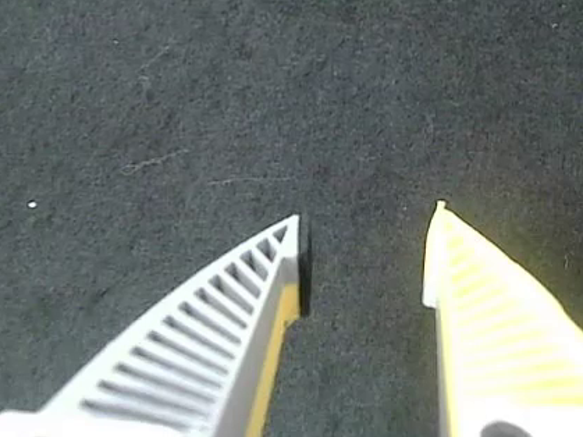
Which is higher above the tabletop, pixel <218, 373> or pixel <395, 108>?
pixel <218, 373>
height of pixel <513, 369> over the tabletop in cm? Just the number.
7.8
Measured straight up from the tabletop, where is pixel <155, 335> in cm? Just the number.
8.8
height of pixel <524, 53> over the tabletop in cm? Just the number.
0.0
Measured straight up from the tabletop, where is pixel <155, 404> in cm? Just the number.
9.7
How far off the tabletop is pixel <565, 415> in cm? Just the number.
9.2
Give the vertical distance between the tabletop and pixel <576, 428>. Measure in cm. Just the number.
9.3
